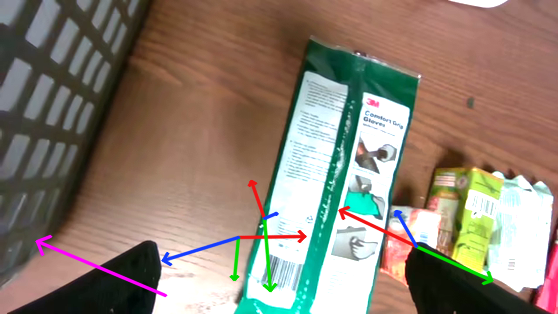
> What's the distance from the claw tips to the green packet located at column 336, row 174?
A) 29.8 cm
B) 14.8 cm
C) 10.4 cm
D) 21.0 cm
D)
